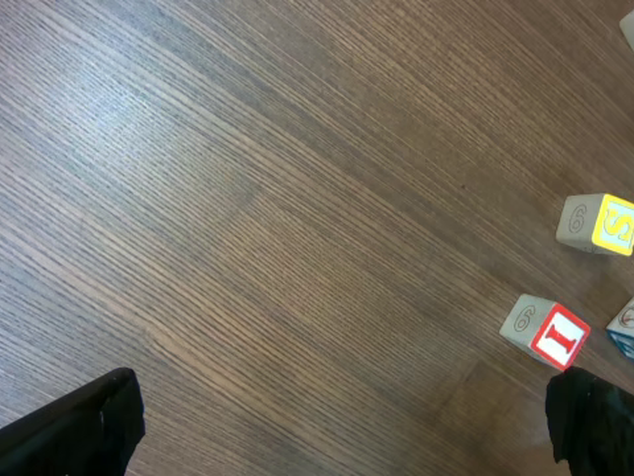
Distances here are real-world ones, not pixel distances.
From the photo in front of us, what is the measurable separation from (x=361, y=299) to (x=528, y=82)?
0.551ft

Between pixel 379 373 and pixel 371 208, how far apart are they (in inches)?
3.73

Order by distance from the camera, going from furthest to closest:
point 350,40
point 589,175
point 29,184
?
point 589,175, point 350,40, point 29,184

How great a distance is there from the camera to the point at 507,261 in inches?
9.99

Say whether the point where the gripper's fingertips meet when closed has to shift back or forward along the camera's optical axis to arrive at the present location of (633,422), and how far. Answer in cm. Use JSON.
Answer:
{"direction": "back", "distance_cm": 2.9}

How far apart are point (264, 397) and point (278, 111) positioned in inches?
6.07

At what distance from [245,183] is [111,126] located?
7.0cm

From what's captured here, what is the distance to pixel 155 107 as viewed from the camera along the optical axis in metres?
0.224

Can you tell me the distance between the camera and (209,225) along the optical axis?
0.229m

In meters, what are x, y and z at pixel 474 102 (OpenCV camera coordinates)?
(0.094, -0.081, 0.248)

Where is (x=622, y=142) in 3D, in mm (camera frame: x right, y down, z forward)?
(201, -63, 263)

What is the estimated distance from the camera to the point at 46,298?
8.63 inches

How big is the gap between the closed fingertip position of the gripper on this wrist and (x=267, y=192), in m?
0.153

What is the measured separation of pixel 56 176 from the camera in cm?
21.9

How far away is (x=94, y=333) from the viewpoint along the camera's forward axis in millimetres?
223

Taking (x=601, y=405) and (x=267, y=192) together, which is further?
(x=267, y=192)

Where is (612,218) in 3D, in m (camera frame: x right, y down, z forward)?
(0.167, -0.011, 0.228)

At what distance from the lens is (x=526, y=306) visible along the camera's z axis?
0.245m

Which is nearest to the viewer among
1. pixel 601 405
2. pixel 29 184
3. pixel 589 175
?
pixel 601 405

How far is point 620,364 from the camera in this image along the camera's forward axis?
0.877ft

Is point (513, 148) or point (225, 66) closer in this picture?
point (225, 66)

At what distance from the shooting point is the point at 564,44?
25.6 cm

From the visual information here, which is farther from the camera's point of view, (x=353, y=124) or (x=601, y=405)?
(x=353, y=124)

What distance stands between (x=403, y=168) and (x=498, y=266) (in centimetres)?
8.4

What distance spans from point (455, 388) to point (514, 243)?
0.095 m

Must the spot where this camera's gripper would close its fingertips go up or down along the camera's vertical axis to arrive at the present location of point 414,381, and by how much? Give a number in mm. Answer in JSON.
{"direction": "down", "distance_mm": 50}

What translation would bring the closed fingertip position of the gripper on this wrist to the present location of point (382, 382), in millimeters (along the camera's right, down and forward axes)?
(31, 49, 149)
